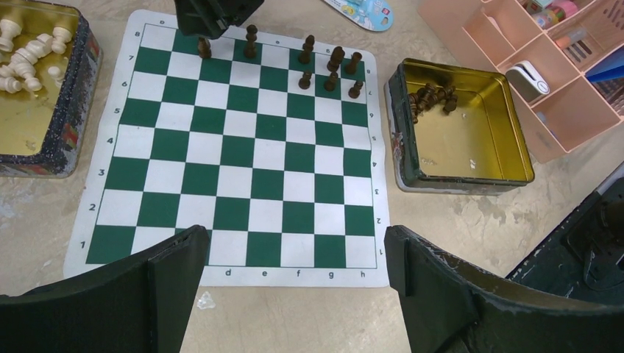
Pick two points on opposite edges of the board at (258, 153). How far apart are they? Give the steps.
Physical span ≈ 33.2 cm
Edge pixels: (96, 143), (383, 161)
Span in pixels = sqrt((383 - 96)^2 + (161 - 143)^2) = 288 px
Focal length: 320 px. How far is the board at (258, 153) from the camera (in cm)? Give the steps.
Depth = focal length * physical span / span in pixels = 320 * 33.2 / 288 = 36.9 cm
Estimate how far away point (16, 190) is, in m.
0.301
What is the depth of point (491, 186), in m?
0.405
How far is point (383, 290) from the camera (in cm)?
35.9
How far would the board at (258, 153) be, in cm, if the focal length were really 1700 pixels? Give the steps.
Depth = focal length * physical span / span in pixels = 1700 * 33.2 / 288 = 196.0 cm
